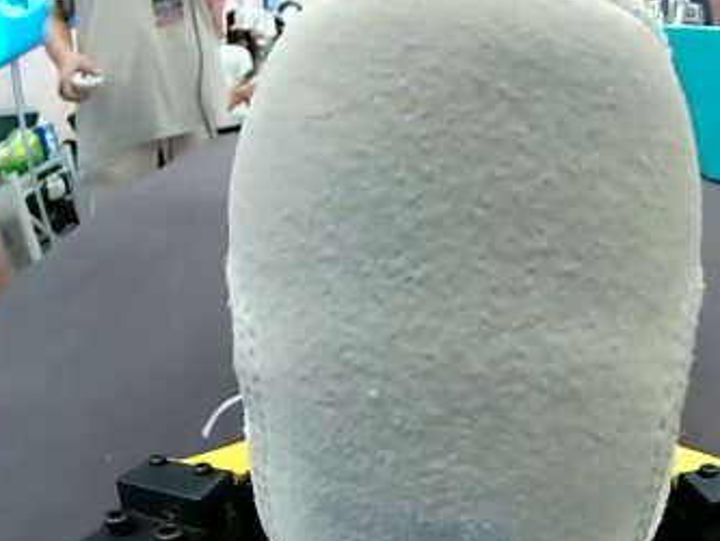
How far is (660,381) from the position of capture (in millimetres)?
47

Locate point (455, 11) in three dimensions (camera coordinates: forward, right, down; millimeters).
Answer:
(48, 10, -32)

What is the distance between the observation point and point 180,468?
0.263ft

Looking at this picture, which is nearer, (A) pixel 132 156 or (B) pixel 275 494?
(B) pixel 275 494

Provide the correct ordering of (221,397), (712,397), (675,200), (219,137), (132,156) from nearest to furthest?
(675,200) < (712,397) < (221,397) < (219,137) < (132,156)

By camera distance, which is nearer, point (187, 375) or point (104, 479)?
point (104, 479)

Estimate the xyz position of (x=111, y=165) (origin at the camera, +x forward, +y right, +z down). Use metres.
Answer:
(0.884, -0.562, -0.224)

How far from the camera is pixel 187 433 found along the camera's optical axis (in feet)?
0.526

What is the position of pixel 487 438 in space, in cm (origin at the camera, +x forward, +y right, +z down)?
(4.9, 1.4, 2.0)

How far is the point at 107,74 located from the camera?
825 mm

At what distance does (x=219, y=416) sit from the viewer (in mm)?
167

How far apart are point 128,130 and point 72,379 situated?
848mm

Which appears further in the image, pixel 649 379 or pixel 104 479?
pixel 104 479

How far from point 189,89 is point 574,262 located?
107.1 centimetres

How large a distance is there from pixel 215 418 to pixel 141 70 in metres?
0.946

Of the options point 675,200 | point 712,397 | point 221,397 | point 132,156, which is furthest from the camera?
point 132,156

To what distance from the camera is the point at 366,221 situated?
0.172 feet

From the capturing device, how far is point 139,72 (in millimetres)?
851

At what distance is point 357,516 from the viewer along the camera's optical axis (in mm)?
54

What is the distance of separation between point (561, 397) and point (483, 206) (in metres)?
0.024

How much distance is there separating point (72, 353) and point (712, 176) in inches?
19.59

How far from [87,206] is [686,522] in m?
1.128

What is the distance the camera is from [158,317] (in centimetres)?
24.2
